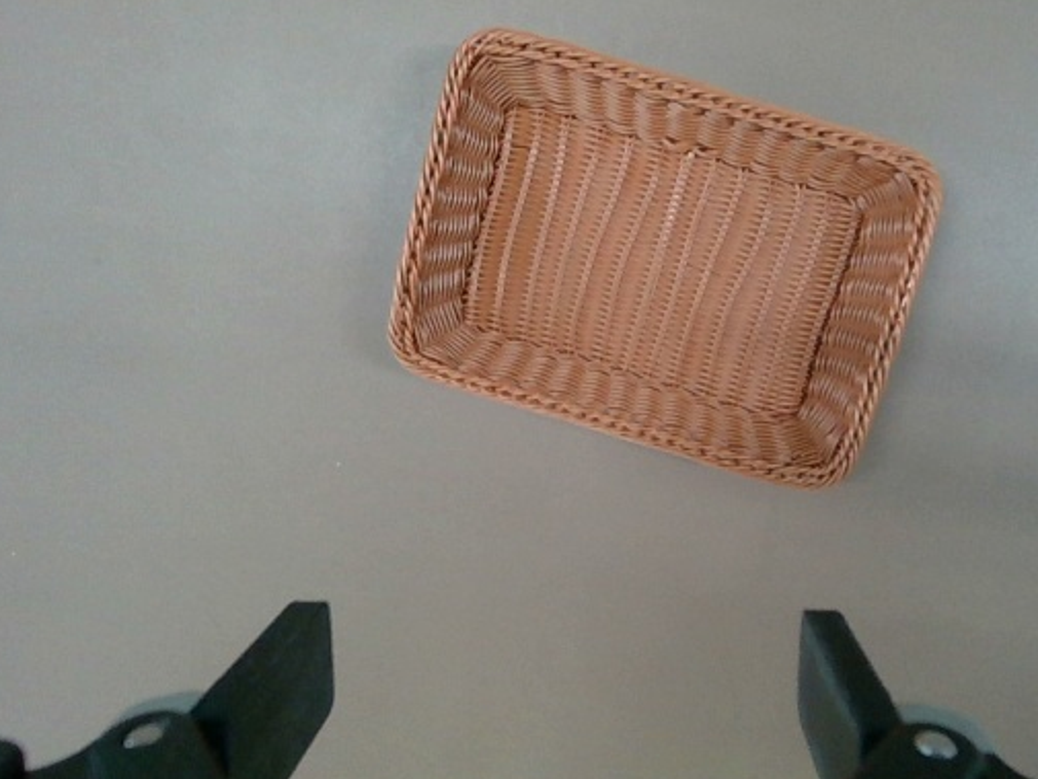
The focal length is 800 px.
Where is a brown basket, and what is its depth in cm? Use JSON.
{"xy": [666, 262], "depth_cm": 60.6}
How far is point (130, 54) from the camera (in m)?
0.603
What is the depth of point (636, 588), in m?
0.646
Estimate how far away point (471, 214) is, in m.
0.597
